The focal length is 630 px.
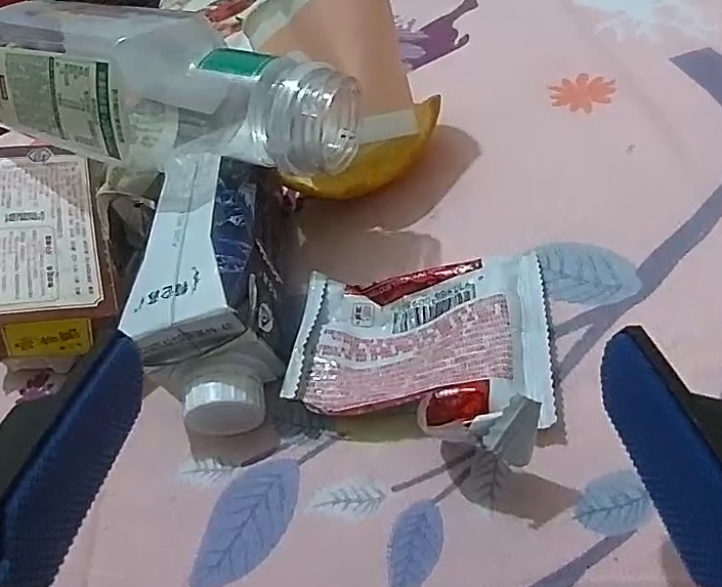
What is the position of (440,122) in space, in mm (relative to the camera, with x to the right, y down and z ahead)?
(40, -84, 302)

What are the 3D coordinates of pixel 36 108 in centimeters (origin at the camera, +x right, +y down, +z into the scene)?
(-14.3, -7.5, 24.1)

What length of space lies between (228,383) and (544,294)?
110 mm

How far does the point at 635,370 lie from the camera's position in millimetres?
99

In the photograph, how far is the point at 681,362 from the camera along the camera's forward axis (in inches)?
6.92

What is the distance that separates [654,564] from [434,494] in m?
0.068

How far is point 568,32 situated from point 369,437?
24.9 centimetres

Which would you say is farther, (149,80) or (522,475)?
(149,80)

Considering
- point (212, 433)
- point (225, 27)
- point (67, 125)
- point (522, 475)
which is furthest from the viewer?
point (225, 27)

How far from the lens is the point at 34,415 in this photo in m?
0.086

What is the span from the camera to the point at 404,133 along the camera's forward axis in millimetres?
254

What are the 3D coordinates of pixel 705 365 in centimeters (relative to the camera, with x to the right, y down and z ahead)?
(10.4, 2.6, 17.1)

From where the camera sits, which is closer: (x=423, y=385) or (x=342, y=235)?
(x=423, y=385)

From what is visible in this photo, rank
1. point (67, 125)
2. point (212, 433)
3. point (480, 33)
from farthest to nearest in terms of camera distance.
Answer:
point (480, 33)
point (67, 125)
point (212, 433)

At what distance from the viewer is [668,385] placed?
3.51 inches

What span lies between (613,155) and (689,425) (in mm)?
186

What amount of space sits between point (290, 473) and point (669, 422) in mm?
142

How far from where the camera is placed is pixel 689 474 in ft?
0.260

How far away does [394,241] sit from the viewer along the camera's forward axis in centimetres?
25.8

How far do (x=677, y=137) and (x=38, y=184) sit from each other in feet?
0.949

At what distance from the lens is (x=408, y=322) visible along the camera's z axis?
221 mm

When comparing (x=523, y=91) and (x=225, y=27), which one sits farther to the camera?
(x=225, y=27)

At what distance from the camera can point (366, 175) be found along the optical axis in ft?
0.856
